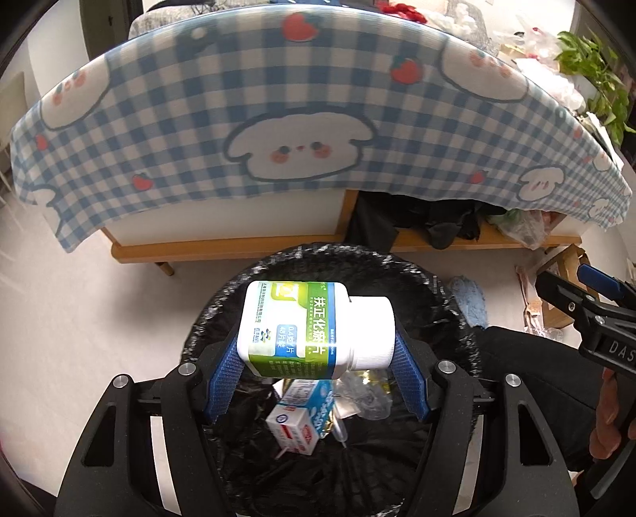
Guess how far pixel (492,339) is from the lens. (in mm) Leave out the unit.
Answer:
307
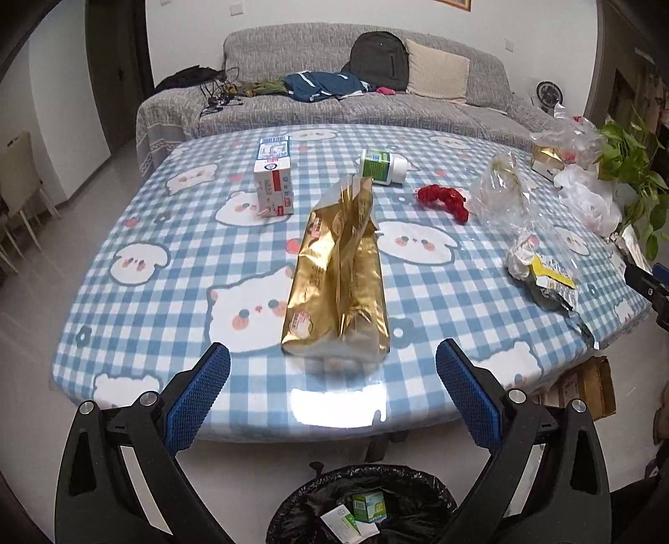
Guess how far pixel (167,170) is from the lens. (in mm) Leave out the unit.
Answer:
415
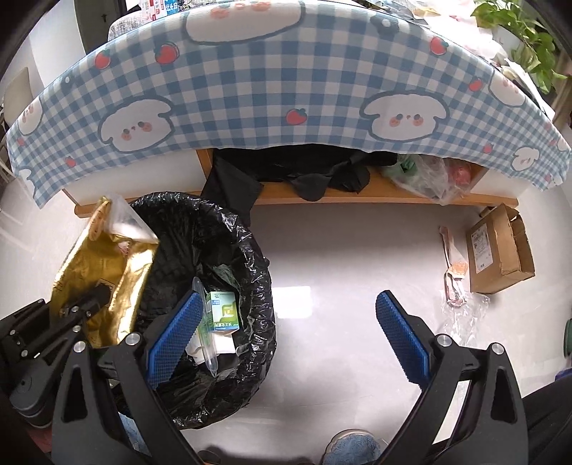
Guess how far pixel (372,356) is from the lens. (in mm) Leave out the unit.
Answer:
403
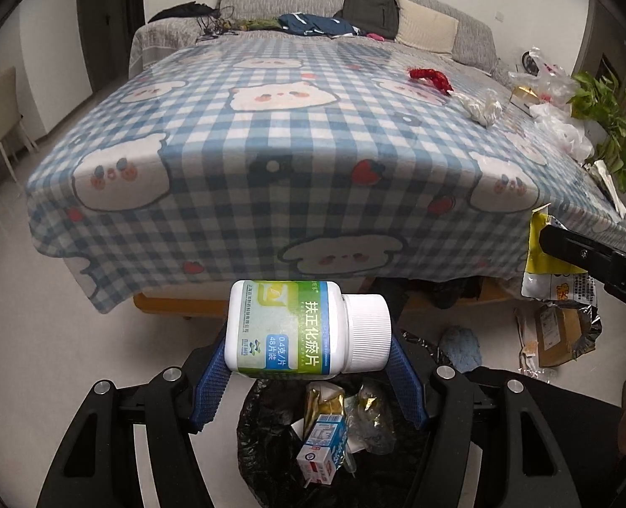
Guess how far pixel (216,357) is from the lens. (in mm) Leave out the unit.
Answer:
83
